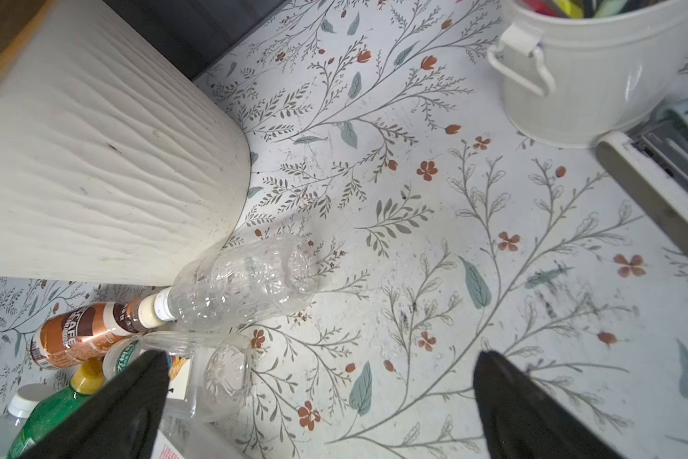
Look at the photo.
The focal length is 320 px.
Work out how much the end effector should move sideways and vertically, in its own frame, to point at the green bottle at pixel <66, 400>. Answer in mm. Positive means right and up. [-261, -246]
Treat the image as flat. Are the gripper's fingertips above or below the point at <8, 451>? above
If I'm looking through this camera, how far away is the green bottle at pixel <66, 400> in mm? 328
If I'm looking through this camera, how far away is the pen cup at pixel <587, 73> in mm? 159
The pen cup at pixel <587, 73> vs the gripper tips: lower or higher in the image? higher
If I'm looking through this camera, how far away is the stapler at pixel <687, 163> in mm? 172
